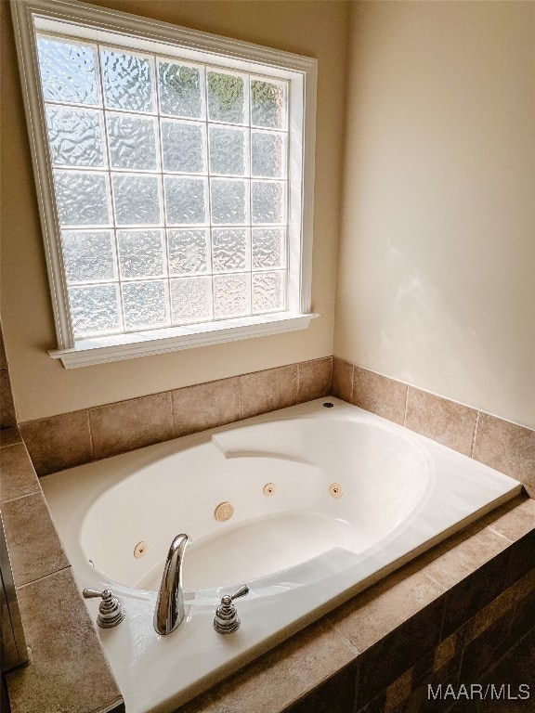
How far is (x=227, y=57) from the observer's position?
1831 mm

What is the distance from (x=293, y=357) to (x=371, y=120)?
1.18m

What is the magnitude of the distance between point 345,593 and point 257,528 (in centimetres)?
102

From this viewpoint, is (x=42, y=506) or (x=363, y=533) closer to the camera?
(x=42, y=506)

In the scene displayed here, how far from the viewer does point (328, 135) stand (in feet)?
7.20

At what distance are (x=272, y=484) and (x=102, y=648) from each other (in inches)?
54.2

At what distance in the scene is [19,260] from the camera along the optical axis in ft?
5.22

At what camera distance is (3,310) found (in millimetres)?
1602

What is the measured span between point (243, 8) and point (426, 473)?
198 centimetres

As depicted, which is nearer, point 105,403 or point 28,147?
point 28,147

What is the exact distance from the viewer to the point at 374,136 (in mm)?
2080

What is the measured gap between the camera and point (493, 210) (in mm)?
1649

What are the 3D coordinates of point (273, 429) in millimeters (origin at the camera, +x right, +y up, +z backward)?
(30, -357, -2236)

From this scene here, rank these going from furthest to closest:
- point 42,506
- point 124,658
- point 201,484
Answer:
point 201,484 → point 42,506 → point 124,658

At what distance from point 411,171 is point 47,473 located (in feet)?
6.34

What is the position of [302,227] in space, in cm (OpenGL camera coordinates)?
(17, 63, -223)

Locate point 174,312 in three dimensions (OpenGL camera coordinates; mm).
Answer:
(-422, 200, -2066)

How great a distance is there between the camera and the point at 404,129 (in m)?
1.93

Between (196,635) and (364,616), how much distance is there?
1.38 ft

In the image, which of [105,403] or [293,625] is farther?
[105,403]

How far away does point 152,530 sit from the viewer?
6.23ft

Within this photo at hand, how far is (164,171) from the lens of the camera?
1.90m

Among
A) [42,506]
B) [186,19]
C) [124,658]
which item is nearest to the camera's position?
[124,658]
